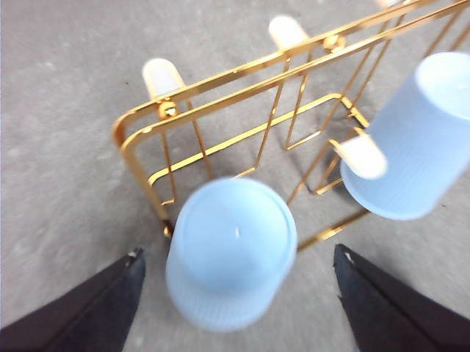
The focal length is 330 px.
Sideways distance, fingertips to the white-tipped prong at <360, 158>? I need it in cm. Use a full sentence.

Taken left-right from the claw, the white-tipped prong at <360, 158> is located 6.3 centimeters right.

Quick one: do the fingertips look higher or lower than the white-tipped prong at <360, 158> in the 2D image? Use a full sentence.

In the 2D image, the fingertips appear lower than the white-tipped prong at <360, 158>.

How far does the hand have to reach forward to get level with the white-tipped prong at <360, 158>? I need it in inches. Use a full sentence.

Counting only the direction the gripper points, the white-tipped prong at <360, 158> is ahead of the jaw tips by 2.6 inches.

